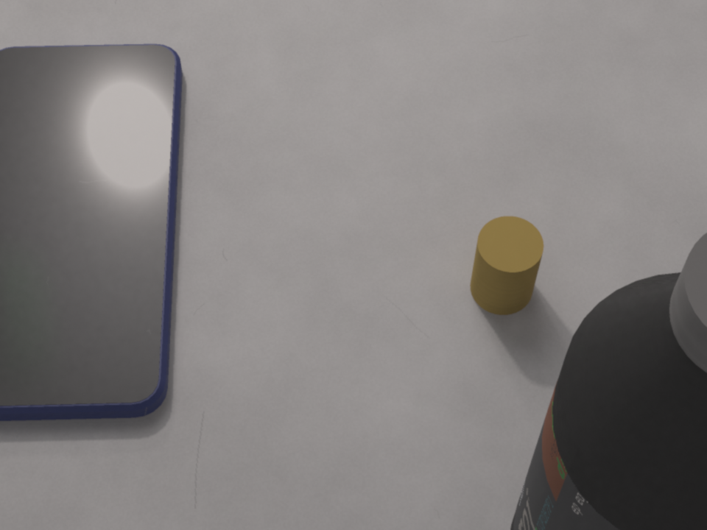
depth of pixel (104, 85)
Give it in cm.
I'd say 45.6 cm.
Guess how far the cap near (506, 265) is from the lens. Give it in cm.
Roughly 39.8 cm from the viewpoint.
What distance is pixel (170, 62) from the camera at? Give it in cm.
Depth: 46.2 cm.
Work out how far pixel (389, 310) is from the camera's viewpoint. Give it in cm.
About 42.1 cm.
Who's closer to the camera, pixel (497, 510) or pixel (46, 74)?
Pretty sure it's pixel (497, 510).
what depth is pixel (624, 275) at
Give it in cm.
The camera is 42.8 cm from pixel (624, 275).
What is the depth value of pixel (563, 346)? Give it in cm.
Roughly 41.5 cm.
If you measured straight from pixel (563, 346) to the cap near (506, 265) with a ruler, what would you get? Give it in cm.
It comes to 3.7 cm.
